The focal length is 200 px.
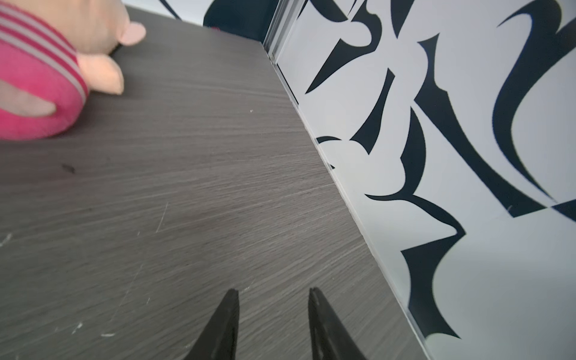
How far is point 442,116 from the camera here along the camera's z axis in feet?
0.83

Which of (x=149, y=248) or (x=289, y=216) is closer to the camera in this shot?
(x=149, y=248)

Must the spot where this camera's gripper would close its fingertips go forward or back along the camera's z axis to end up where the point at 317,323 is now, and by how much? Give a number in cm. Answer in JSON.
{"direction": "back", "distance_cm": 2.2}

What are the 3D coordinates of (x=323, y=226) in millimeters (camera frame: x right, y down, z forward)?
(62, 56, 265)

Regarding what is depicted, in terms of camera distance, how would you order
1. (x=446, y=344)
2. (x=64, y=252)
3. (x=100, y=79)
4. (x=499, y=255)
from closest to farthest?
(x=64, y=252) → (x=100, y=79) → (x=499, y=255) → (x=446, y=344)

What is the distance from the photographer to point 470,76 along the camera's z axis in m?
0.23

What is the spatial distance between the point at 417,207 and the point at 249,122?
0.27 meters

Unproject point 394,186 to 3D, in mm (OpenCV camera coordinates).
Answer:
(182, 7, 311)

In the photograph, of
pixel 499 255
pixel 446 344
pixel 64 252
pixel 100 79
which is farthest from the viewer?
pixel 446 344

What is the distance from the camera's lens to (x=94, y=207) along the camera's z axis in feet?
0.53

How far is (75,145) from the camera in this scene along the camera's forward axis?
0.18 m

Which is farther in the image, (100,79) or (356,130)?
(356,130)

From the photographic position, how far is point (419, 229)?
0.29 metres

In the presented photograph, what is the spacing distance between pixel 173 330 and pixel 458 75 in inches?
14.69

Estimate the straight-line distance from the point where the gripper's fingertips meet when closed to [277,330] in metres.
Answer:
0.11

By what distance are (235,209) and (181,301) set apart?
90mm

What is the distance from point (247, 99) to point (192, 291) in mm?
266

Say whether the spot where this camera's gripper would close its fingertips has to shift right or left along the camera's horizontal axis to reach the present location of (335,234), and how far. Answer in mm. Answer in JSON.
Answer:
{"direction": "right", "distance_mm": 81}

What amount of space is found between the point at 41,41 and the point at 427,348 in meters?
0.50

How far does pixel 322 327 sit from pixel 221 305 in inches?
1.57

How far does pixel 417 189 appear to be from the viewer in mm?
286

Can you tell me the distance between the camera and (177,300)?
0.16m

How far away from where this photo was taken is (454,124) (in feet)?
0.81

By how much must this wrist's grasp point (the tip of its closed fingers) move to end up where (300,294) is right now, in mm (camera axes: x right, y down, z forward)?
(26, 56, 109)

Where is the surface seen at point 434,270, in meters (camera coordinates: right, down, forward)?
(0.218, 0.114, 0.277)

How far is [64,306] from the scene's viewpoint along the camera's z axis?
13.0 cm

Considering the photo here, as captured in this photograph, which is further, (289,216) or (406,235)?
(406,235)
